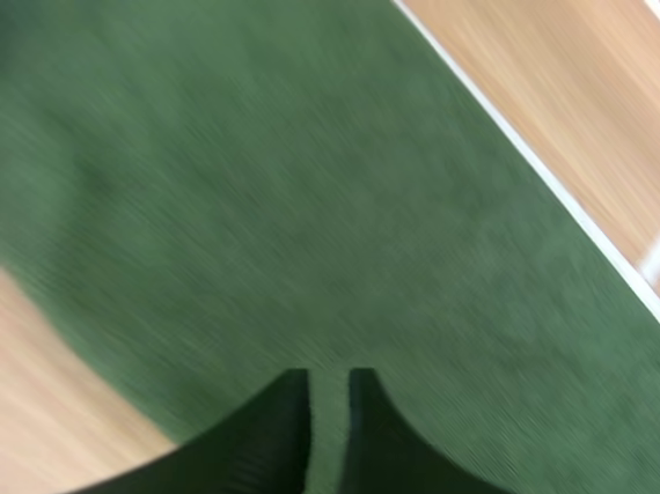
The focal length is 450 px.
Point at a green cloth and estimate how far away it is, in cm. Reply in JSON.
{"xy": [347, 208], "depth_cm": 20.7}
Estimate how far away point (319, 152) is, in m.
0.209
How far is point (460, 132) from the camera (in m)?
0.232
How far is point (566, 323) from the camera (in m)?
0.224
